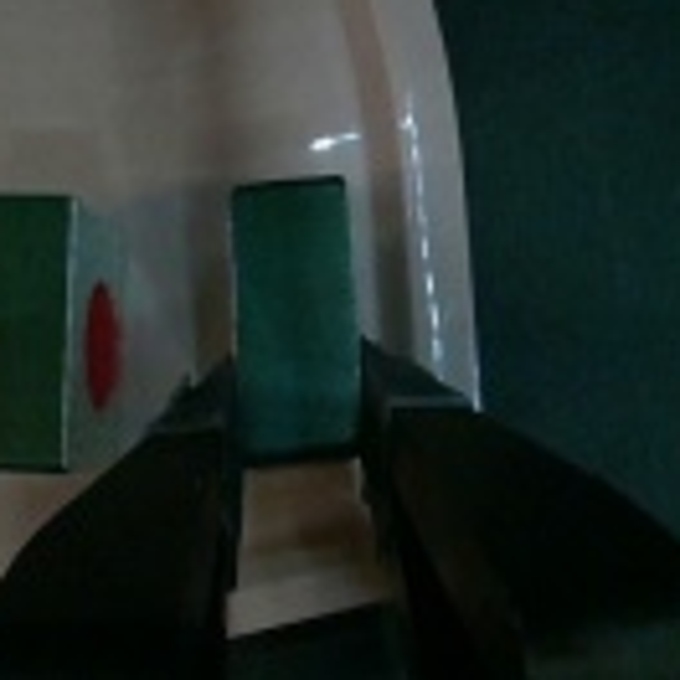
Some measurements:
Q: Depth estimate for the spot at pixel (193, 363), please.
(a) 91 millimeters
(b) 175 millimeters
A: b
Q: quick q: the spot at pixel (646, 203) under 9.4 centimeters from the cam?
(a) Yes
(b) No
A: b
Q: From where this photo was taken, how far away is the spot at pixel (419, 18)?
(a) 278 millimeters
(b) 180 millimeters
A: b
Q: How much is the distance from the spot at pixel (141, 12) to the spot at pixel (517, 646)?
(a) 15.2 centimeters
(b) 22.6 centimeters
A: a
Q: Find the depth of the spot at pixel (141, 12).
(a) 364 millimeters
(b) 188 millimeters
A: b
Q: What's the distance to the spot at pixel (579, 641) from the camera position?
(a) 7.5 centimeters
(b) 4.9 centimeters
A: a
